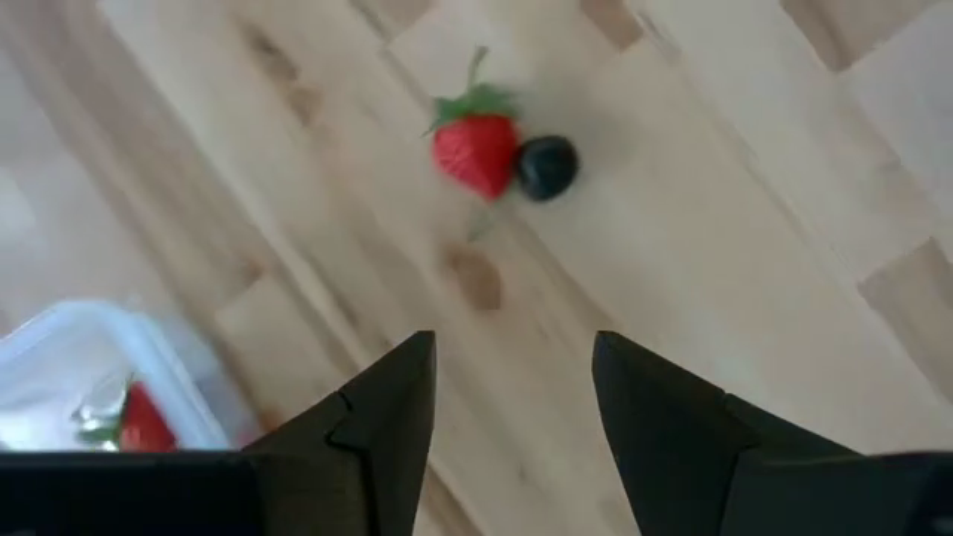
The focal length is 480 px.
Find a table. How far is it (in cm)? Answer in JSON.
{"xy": [715, 298], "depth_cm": 19.2}
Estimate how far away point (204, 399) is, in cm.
22.4
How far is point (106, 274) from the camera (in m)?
0.227
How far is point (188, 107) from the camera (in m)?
0.217
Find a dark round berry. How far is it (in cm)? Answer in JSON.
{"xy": [547, 168], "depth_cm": 17.6}
